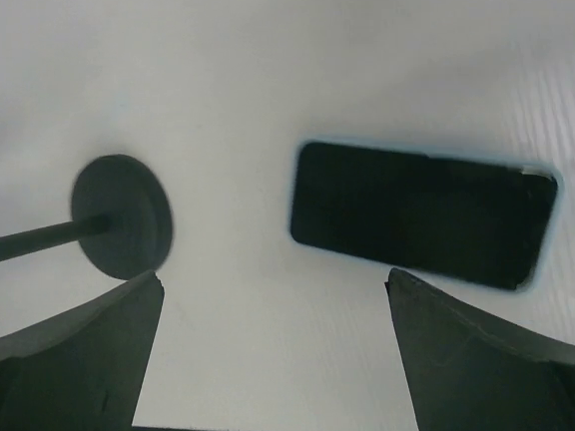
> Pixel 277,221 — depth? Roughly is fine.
29cm
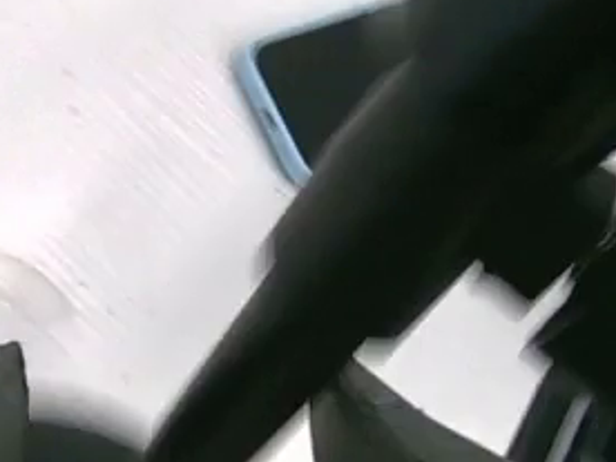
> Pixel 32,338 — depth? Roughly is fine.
32cm
